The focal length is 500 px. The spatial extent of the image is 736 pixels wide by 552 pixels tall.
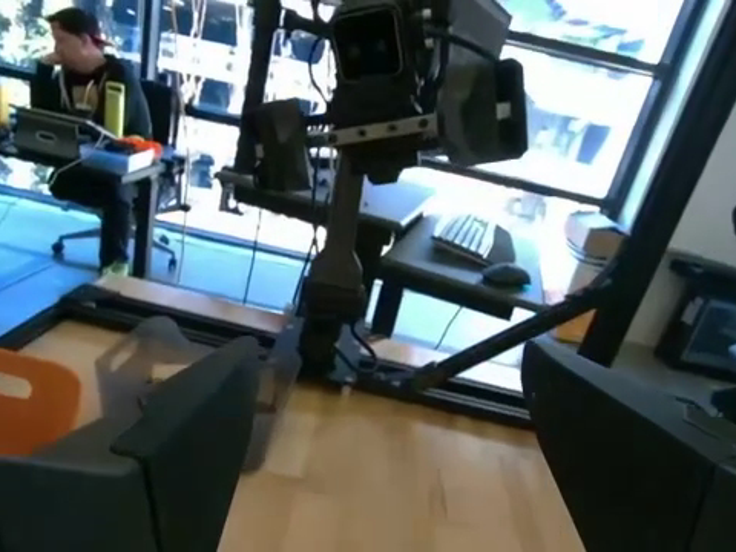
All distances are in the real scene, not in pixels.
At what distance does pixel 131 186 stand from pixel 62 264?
1.054 meters

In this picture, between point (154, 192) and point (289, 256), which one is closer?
point (154, 192)

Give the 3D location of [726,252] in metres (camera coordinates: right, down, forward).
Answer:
(2.241, -0.149, 3.197)

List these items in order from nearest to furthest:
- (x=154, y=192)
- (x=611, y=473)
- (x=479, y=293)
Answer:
1. (x=611, y=473)
2. (x=479, y=293)
3. (x=154, y=192)

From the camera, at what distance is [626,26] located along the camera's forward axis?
329.8 centimetres

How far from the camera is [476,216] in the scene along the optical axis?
5.053 feet

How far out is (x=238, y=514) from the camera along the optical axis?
0.468 metres

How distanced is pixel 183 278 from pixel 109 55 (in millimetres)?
1169

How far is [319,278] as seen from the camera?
2.148 feet

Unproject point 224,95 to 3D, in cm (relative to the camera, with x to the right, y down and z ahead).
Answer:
(-98.0, -122.7, 333.4)

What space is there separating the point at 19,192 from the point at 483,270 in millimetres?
3616

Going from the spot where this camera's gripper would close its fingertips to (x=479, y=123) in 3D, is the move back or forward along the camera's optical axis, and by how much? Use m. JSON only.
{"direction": "forward", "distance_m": 0.198}

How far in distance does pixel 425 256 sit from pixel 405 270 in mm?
91

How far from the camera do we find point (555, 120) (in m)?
3.519

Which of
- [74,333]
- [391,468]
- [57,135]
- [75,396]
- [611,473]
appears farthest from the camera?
[57,135]

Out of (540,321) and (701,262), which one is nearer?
(540,321)

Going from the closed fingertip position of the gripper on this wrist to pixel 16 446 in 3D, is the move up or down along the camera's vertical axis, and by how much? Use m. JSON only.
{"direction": "down", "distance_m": 0.133}

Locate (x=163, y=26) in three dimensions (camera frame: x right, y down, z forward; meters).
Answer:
(-1.350, -1.641, 3.192)

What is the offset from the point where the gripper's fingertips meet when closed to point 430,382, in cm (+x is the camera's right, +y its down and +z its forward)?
(8.4, 13.3, 60.7)

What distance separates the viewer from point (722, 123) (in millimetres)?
572

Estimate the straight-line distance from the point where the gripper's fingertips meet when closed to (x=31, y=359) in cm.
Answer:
42.4

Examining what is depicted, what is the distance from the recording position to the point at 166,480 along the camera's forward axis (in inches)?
2.49

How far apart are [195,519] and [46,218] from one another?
12.927 feet

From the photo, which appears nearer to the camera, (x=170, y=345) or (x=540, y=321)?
(x=170, y=345)

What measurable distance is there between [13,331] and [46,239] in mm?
2903

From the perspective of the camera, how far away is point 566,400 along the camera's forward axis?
0.286 feet

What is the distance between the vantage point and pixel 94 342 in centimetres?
65.9
